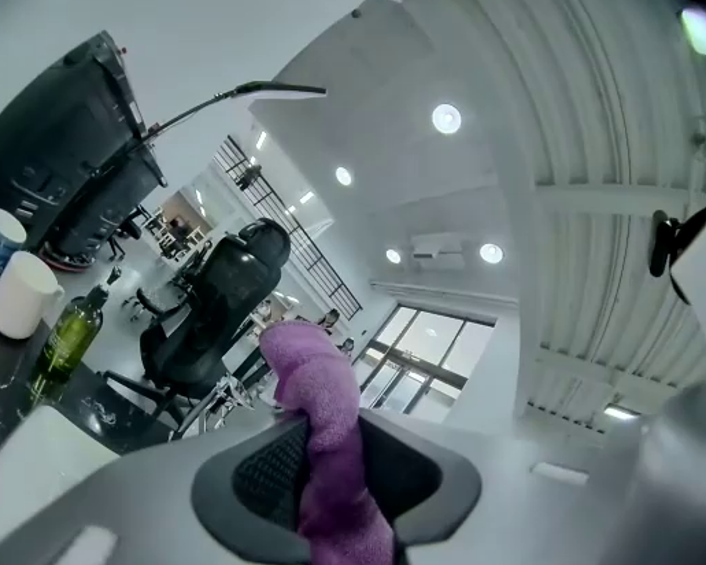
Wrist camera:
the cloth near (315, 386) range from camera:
0.3 ft
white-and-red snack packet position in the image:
not in view
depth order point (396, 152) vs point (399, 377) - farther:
point (399, 377)
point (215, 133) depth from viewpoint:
7.5 ft
